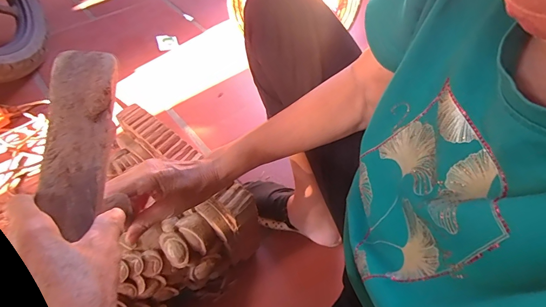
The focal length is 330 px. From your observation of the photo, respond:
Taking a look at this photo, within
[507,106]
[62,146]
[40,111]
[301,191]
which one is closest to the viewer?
[507,106]

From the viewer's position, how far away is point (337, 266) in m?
0.627

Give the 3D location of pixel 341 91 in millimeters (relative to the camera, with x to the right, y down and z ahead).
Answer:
(80, -72, 387)

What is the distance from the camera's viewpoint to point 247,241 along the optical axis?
0.599 meters

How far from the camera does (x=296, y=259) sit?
25.06 inches

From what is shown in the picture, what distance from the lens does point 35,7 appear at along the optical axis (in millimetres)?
1030

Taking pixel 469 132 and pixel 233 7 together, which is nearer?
pixel 469 132

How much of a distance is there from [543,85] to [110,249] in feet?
0.887

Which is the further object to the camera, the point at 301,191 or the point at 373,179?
the point at 301,191

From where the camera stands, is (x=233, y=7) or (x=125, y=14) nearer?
(x=233, y=7)

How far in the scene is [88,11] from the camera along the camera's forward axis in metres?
1.203

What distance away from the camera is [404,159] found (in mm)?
292

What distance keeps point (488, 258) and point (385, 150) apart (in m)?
0.146

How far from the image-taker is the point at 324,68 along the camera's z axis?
439mm

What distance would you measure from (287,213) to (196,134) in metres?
0.345

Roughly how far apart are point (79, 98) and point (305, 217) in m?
0.423

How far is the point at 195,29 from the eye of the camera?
3.736 feet

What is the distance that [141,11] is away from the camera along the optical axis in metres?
1.235

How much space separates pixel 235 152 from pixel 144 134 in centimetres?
21.6

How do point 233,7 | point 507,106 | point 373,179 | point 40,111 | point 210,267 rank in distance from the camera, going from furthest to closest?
point 233,7 → point 40,111 → point 210,267 → point 373,179 → point 507,106

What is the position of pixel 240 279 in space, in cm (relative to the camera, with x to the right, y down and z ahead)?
(-5.9, 23.2, 61.2)

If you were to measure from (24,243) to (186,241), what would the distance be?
0.284 meters

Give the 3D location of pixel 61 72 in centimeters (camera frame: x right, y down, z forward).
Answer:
(-18.5, -7.1, 29.3)
